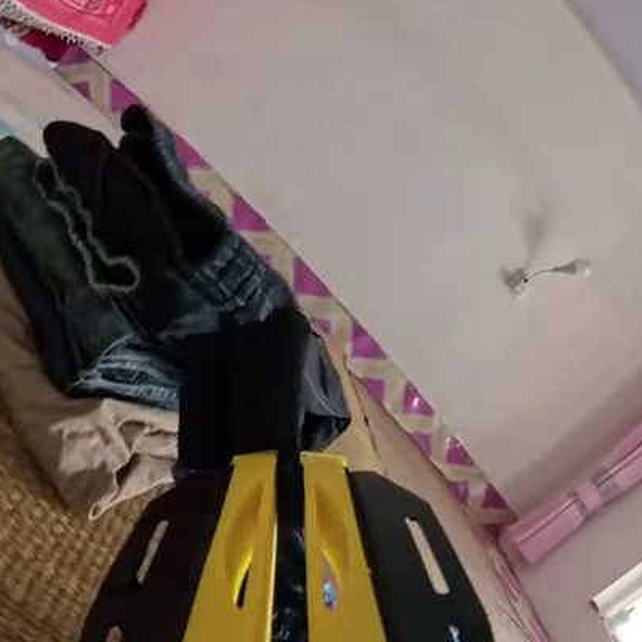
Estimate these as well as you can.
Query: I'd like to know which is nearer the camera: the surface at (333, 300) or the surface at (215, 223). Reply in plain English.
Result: That's the surface at (215, 223).
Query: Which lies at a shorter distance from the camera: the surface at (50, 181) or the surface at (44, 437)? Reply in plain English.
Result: That would be the surface at (44, 437).
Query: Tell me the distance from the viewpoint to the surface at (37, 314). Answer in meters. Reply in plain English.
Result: 0.352 m.
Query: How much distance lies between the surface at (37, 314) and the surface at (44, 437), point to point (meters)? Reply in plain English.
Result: That's roughly 0.114 m.
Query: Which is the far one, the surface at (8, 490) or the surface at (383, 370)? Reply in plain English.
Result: The surface at (383, 370) is the more distant one.
